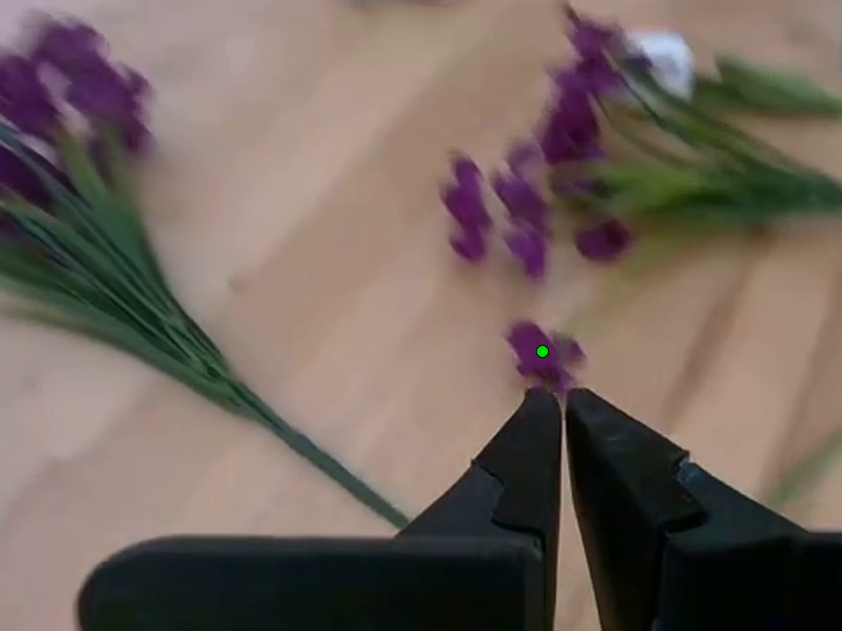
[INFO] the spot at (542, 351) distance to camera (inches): 9
